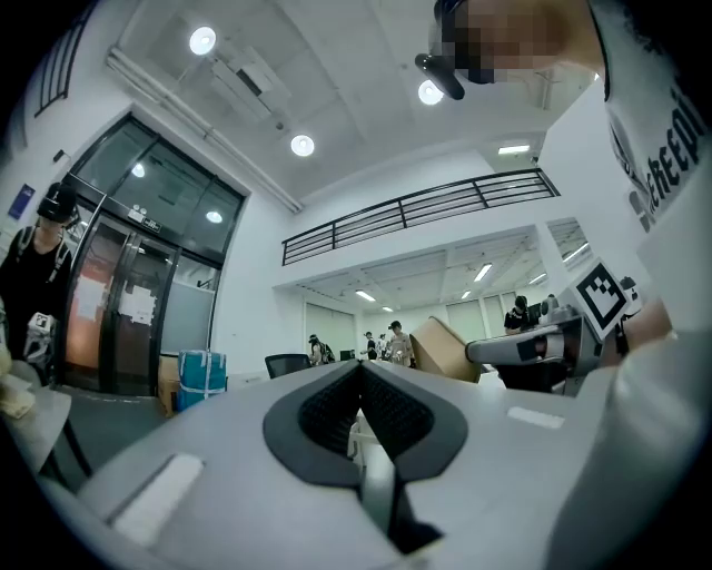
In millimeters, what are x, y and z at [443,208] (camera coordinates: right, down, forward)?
(1516, -1294, 2702)

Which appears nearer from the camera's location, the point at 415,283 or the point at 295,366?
the point at 295,366

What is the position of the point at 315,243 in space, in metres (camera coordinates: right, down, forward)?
(-0.982, -0.853, 3.700)

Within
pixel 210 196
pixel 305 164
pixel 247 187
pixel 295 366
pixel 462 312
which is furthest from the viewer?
pixel 462 312

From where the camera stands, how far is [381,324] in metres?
6.385

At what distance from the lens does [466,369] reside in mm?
171

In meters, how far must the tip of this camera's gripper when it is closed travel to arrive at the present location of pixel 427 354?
0.131

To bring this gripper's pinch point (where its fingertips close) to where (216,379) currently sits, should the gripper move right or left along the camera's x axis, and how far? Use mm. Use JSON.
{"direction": "left", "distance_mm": 1674}

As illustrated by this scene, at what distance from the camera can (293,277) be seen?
344.2cm

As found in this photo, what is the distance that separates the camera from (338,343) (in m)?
5.767

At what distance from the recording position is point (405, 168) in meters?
3.356

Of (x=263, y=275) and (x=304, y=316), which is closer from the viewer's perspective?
(x=263, y=275)

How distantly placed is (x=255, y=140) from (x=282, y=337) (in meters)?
4.659

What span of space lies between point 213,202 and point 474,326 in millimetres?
8527

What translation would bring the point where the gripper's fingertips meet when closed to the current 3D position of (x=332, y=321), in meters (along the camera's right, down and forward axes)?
(-0.932, 1.350, 5.593)

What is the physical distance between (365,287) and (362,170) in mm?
3013

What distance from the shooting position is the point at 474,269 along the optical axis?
3832mm

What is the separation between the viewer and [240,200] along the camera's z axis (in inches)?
133.33

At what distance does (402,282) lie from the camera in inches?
176.20

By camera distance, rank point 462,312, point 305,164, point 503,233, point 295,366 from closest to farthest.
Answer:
point 295,366, point 503,233, point 305,164, point 462,312

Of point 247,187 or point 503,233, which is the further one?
point 247,187

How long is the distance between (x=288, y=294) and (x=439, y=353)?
4.308m

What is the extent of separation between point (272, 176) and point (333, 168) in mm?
1596

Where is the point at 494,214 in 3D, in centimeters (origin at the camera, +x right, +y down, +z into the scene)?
(213.3, -104.7, 212.2)

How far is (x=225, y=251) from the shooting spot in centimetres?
292.9

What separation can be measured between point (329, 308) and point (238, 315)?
129.24 inches

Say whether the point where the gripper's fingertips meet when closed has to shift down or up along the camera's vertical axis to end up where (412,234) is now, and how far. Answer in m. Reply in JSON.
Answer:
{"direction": "up", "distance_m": 0.805}
